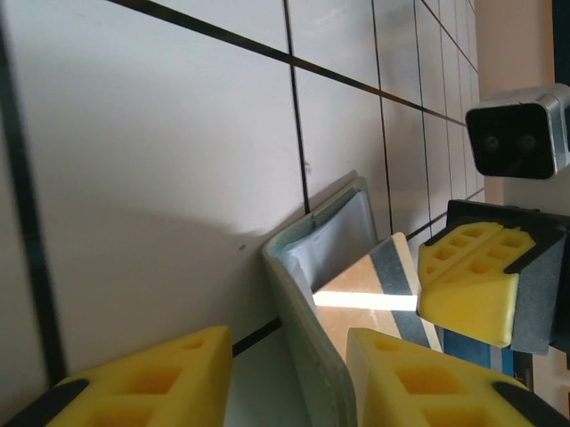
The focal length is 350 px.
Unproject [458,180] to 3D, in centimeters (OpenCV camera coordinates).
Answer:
(21.2, -4.3, 42.5)

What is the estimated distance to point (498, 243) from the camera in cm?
16.8

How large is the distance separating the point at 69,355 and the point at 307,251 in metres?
0.086

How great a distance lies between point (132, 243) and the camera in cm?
8.5

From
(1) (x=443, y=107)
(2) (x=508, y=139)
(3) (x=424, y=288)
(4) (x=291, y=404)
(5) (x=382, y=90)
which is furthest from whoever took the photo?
(1) (x=443, y=107)

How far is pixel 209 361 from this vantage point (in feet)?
0.248

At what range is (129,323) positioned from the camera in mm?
83

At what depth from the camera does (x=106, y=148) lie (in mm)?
80

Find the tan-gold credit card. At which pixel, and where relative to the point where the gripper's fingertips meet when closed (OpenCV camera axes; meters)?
[374, 280], offset (0.035, -0.008, 0.047)

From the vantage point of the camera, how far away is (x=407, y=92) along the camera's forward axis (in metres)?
0.268

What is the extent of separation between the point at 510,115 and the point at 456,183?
259 millimetres

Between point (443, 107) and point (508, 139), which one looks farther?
point (443, 107)

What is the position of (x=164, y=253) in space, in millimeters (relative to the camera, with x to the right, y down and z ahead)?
(-31, 10, 92)

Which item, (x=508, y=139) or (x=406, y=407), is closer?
(x=406, y=407)

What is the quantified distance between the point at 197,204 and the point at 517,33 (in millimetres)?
750

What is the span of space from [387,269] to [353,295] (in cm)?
2.1

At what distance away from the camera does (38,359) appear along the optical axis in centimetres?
6.8

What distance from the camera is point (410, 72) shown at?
0.908 feet
